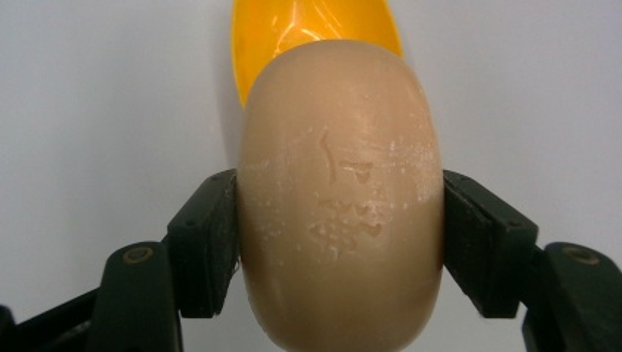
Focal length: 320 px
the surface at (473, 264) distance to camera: 77 millimetres
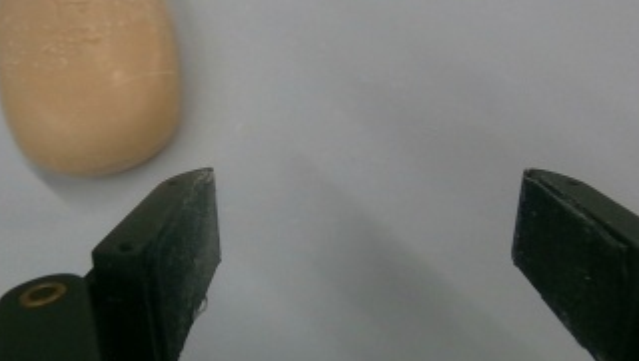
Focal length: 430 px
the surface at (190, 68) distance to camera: 165 millimetres
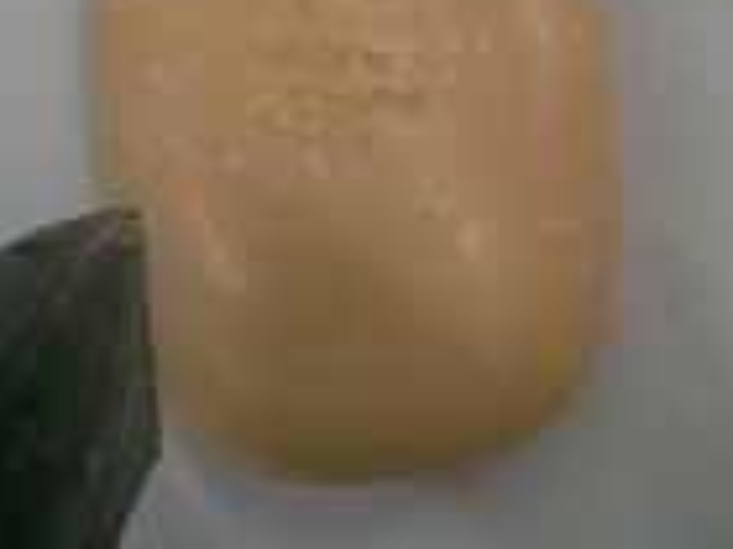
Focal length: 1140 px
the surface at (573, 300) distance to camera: 117 millimetres
